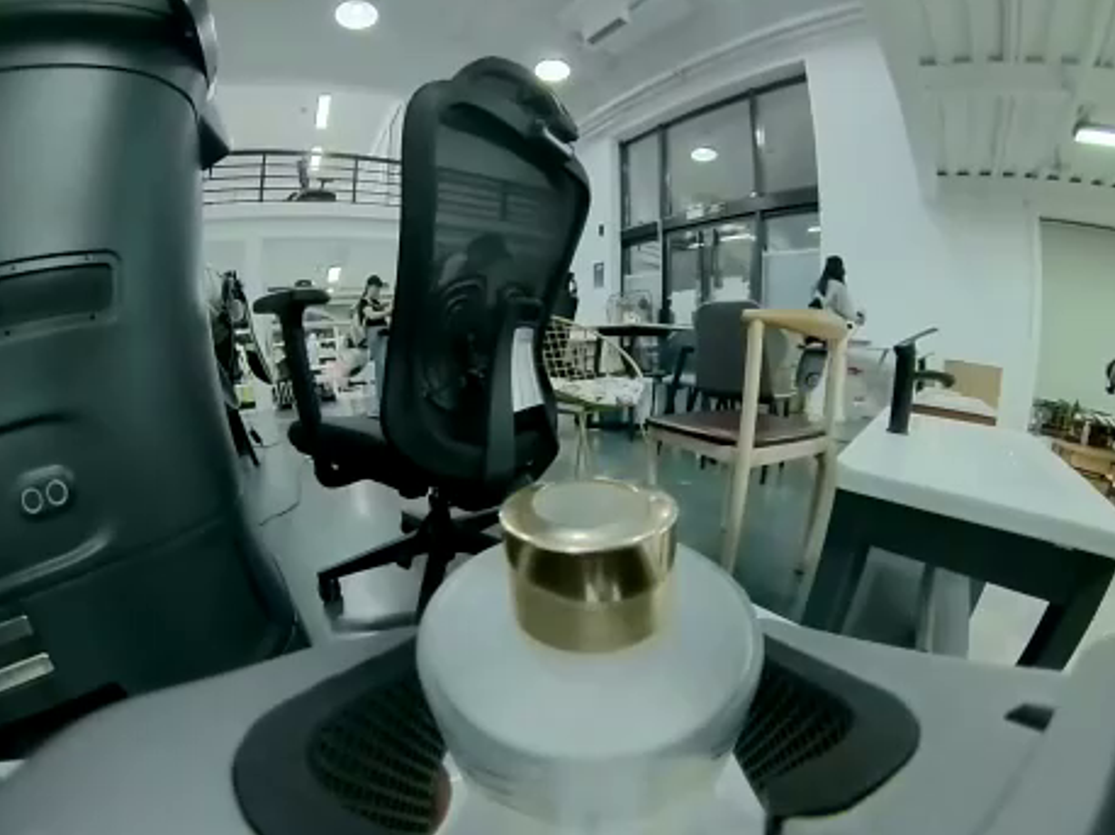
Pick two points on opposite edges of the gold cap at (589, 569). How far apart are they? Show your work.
Real span: about 2.7 cm
Edge pixels: (589, 480), (589, 651)
Span in the image = 651 - 480 = 171 px
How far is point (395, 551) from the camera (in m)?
0.834
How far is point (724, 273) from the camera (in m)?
4.655
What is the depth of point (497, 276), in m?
0.637
